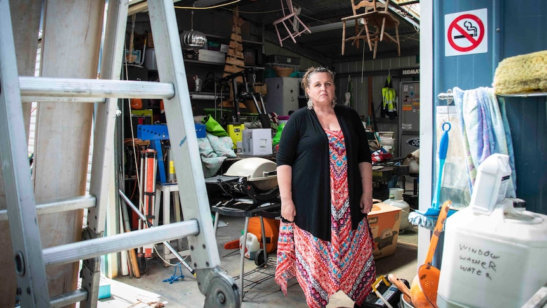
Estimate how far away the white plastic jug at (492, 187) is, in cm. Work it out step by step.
Edge pixels: (499, 153), (483, 214)
Actual size ≈ 22.7 cm
Size in pixels = √((499 − 483)² + (214 − 153)²) = 63 px
Focal length ≈ 440 px
Depth = focal length × actual size ÷ size in pixels = 440 × 22.7 ÷ 63 = 158.5 cm
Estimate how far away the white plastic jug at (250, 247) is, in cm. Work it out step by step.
Edge pixels: (249, 232), (249, 259)
Actual size ≈ 25.9 cm
Size in pixels = 259 − 232 = 27 px
Depth = focal length × actual size ÷ size in pixels = 440 × 25.9 ÷ 27 = 422.1 cm
